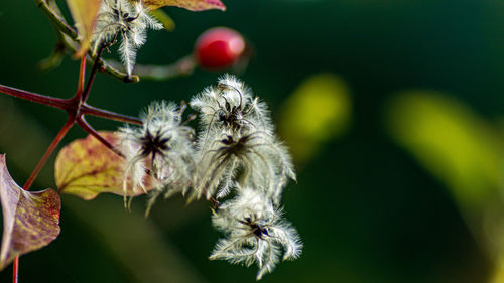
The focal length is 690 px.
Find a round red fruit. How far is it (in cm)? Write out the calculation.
Pixel: (219, 48)
Endpoints: (196, 56), (244, 39)
Span in pixels = √((244 − 196)² + (56 − 39)²) = 51 px
Actual span ≈ 2.0 cm
Distance = focal length × actual span / span in pixels = 690 × 2.0 / 51 = 27.1 cm
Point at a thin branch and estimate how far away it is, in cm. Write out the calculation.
Pixel: (162, 69)
Endpoints: (112, 66), (195, 67)
Span in pixels = √((195 − 112)² + (67 − 66)²) = 83 px
Actual span ≈ 3.1 cm
Distance = focal length × actual span / span in pixels = 690 × 3.1 / 83 = 25.8 cm
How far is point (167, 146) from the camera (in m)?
0.15
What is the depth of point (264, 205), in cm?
15.6
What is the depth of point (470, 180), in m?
0.32
